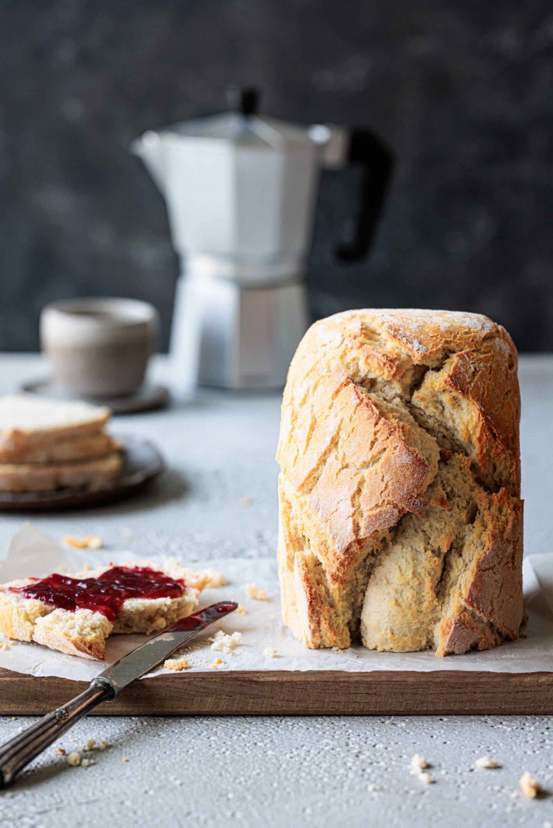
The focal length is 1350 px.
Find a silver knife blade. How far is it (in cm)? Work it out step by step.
Location: (158, 649)
Edges: (97, 685), (233, 601)
Apparent span = sqrt((233 - 97)**2 + (685 - 601)**2) = 160 px
Physical span ~ 6.1 cm
Depth = focal length * physical span / apparent span = 1350 * 6.1 / 160 = 51.5 cm
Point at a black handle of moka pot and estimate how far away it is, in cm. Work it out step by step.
Location: (369, 190)
Edges: (354, 261), (374, 133)
Apparent span = sqrt((374 - 354)**2 + (261 - 133)**2) = 130 px
Physical span ~ 8.9 cm
Depth = focal length * physical span / apparent span = 1350 * 8.9 / 130 = 92.4 cm
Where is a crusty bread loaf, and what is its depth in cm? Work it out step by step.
Location: (401, 483)
Edges: (401, 312), (401, 650)
Apparent span = 650 - 312 = 338 px
Physical span ~ 13.0 cm
Depth = focal length * physical span / apparent span = 1350 * 13.0 / 338 = 51.9 cm
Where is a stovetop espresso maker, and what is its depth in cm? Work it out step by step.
Location: (251, 233)
Edges: (216, 385), (274, 119)
Apparent span = sqrt((274 - 216)**2 + (385 - 119)**2) = 272 px
Physical span ~ 18.3 cm
Depth = focal length * physical span / apparent span = 1350 * 18.3 / 272 = 90.8 cm
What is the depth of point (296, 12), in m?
0.99
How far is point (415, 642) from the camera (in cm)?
51.7
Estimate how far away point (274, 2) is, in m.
0.99
